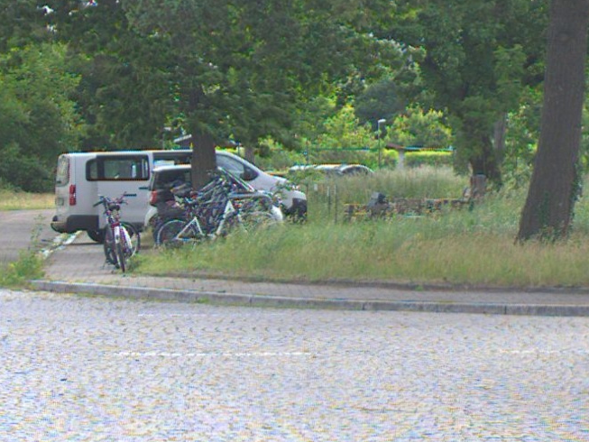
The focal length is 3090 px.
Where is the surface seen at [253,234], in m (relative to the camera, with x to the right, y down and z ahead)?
(-0.62, 0.20, 46.28)

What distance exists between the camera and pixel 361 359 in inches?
934

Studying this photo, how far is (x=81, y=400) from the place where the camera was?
19579 mm

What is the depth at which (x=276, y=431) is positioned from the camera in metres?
17.5

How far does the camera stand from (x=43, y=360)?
77.3 ft

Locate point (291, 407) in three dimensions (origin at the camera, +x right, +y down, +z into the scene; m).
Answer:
(-0.02, 1.15, 19.24)

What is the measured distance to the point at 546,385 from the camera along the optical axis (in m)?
20.9

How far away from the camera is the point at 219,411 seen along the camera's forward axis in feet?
62.0

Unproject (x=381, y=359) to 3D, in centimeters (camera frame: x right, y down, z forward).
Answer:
(66, 106, 2370)

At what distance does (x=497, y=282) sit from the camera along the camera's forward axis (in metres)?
34.9

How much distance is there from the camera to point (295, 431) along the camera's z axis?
1742cm

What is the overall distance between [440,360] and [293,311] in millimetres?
7314

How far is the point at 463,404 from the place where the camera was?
19.6m
